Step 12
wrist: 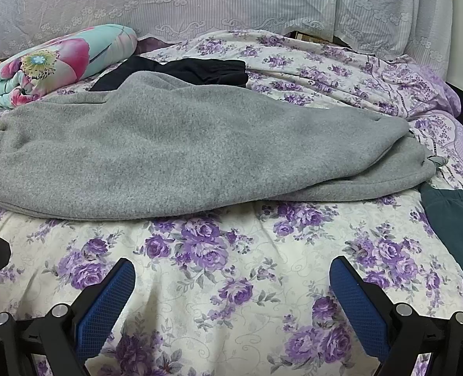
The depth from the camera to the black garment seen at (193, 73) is 38.9 cm.
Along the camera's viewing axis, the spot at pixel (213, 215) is 18.7 cm out.
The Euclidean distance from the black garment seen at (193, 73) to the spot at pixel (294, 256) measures 35.8 cm.
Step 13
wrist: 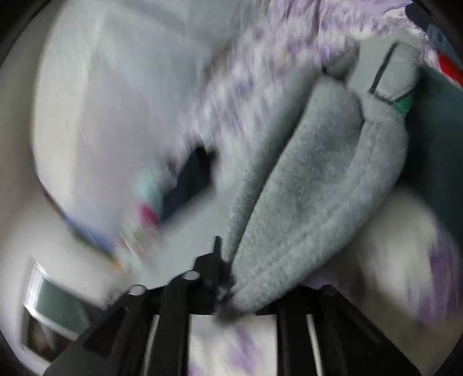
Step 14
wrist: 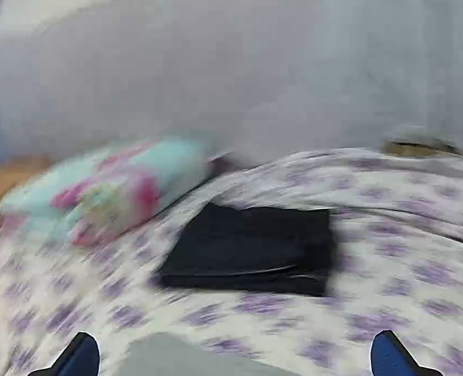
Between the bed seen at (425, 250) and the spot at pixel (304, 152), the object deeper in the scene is the spot at pixel (304, 152).
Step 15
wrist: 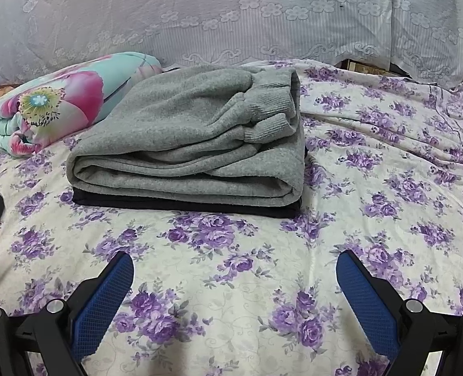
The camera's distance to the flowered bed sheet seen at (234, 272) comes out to 18.0 cm.
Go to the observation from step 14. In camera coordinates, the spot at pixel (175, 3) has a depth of 82.9 cm.
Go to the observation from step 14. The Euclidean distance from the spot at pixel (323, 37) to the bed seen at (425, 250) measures 51.5 cm.
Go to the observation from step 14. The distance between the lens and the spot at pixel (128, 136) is 102.0 cm.
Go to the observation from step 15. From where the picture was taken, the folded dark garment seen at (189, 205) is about 25.0 cm away.
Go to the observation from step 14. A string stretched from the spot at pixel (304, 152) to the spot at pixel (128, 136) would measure 54.0 cm.
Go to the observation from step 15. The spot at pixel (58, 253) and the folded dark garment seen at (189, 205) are 14.1 cm apart.
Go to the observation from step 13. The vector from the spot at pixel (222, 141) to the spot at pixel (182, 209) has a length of 17.6 cm.
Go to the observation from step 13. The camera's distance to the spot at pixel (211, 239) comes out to 23.7 cm.
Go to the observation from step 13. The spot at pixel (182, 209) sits 39.1 cm from the camera.
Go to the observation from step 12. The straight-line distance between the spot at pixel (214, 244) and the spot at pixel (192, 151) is 9.0 cm.
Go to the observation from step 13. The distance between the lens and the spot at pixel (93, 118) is 58.8 cm.
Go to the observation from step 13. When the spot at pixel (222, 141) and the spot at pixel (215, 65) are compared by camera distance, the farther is the spot at pixel (215, 65).
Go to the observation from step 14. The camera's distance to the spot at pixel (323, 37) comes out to 71.4 cm.
